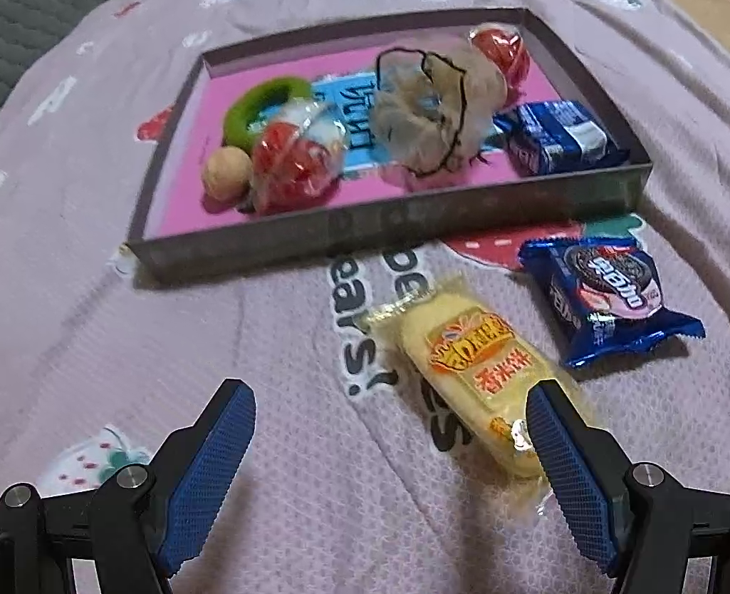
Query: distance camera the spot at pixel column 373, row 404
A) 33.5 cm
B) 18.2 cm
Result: B
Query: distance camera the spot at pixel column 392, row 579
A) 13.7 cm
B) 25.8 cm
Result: A
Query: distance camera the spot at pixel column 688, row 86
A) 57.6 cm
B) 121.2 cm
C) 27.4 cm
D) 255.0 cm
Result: C
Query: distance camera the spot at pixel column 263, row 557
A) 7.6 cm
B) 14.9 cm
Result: B
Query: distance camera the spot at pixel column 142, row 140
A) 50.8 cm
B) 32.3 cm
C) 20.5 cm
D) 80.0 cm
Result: B
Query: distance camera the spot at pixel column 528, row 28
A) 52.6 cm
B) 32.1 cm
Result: B
